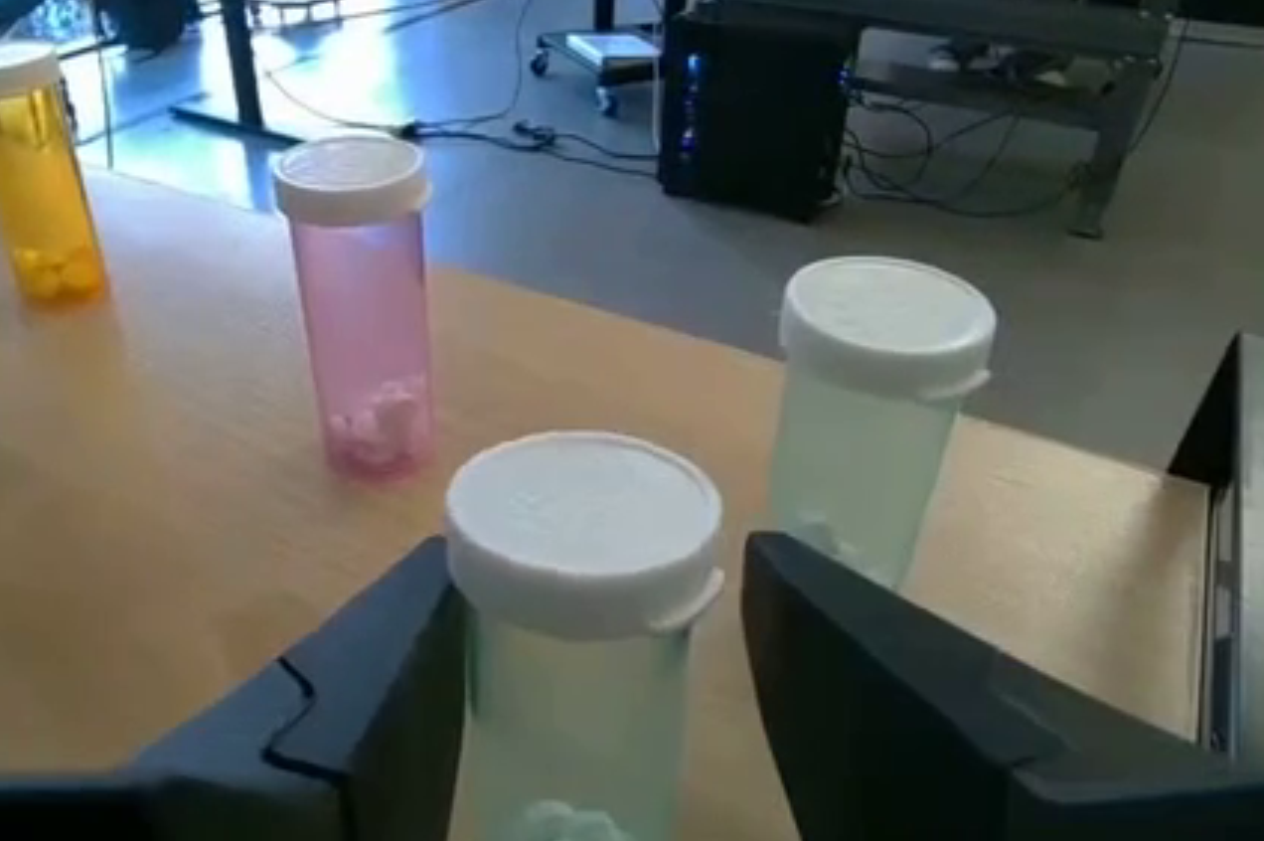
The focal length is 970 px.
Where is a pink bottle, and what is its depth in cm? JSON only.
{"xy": [353, 183], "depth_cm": 16.1}
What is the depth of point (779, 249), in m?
2.501
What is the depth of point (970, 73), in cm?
278.1
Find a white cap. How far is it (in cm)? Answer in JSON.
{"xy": [579, 508], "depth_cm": 9.0}
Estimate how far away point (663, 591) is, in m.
0.084
